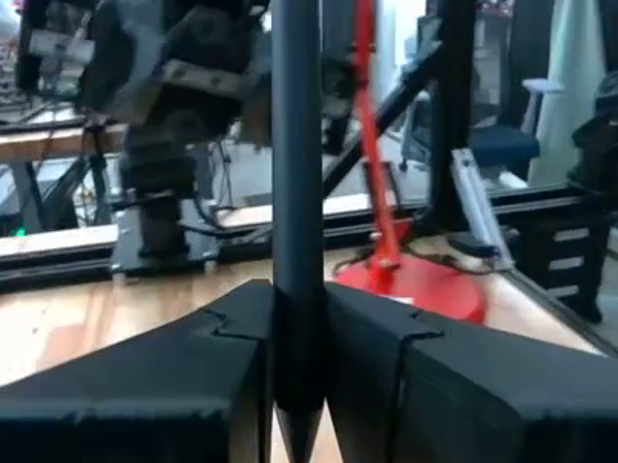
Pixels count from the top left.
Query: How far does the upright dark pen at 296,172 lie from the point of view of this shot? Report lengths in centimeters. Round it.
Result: 9
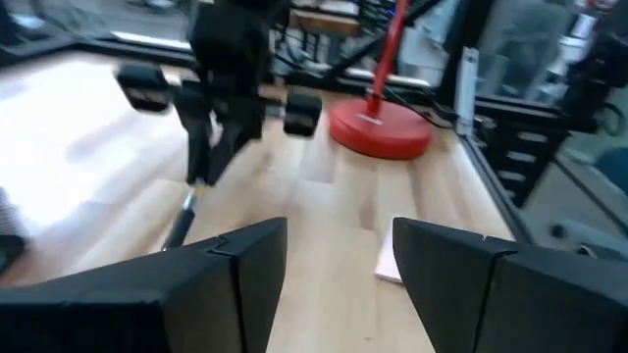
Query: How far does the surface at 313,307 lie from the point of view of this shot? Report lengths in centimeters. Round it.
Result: 23
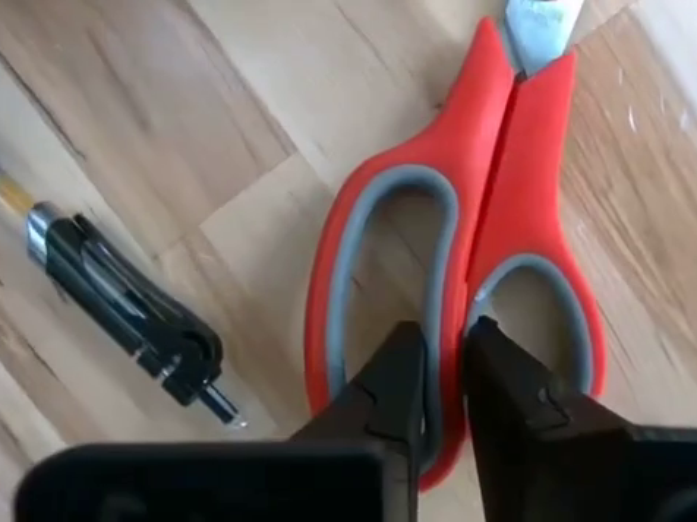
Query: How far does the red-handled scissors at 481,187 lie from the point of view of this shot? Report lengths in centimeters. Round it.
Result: 9
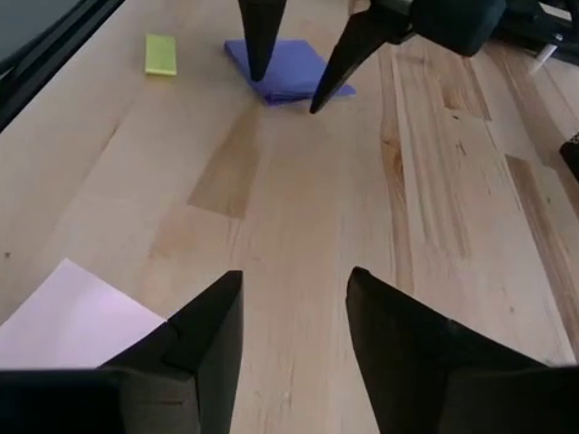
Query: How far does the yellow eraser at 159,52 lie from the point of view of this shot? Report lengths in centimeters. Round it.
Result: 27
